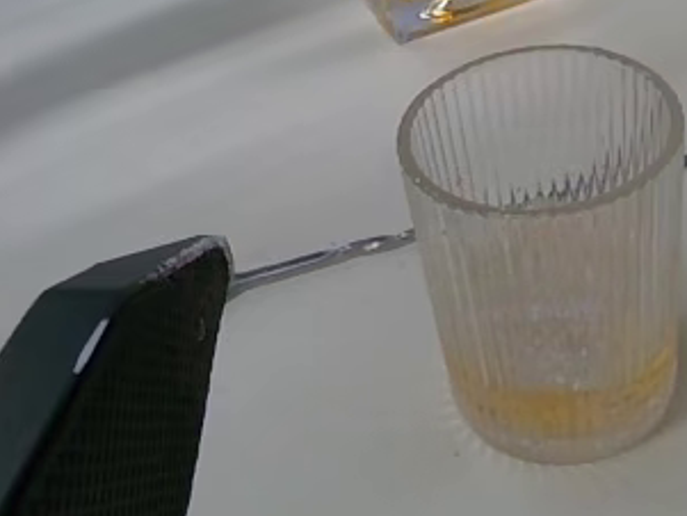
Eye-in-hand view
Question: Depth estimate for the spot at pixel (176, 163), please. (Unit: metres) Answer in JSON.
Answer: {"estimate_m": 0.386}

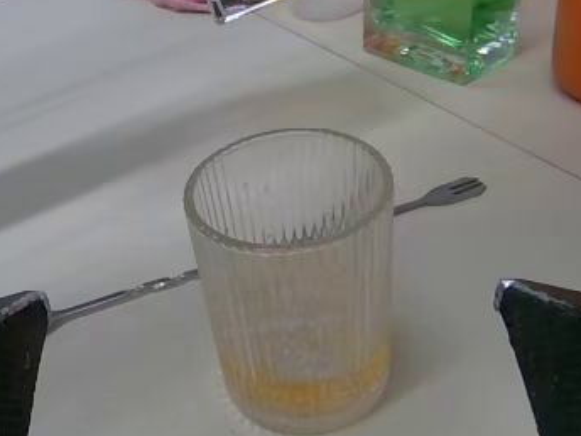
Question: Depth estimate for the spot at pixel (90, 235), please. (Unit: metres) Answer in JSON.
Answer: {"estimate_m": 0.353}

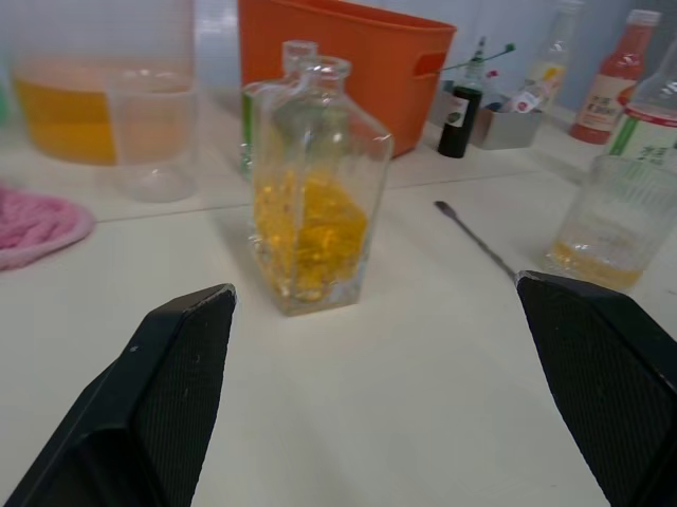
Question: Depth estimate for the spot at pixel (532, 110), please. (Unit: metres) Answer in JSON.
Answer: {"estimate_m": 0.602}

